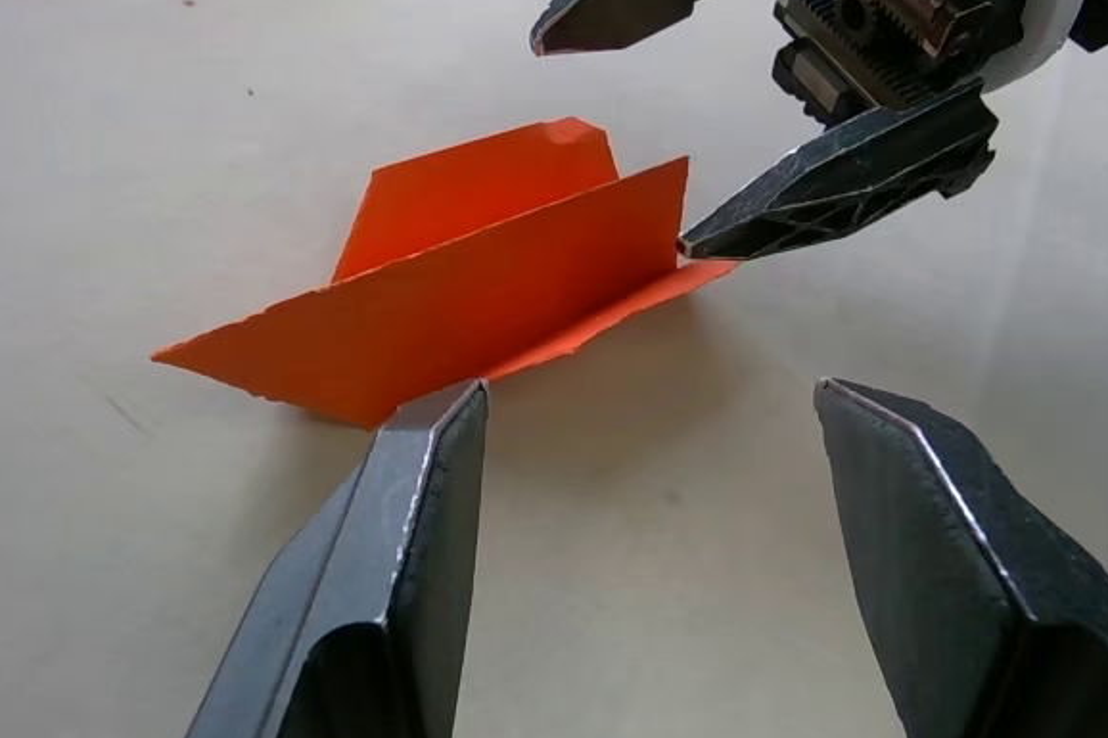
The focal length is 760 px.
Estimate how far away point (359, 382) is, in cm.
15.9
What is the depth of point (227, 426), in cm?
16.5
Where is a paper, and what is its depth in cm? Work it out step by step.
Position in the image: (495, 250)
Edge pixels: (188, 369), (685, 181)
Size in the image = √((685 - 188)² + (369 - 181)²) = 531 px
True size ≈ 11.0 cm
Distance = focal length · true size / size in the image = 760 · 11.0 / 531 = 15.7 cm
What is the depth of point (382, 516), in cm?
6.7
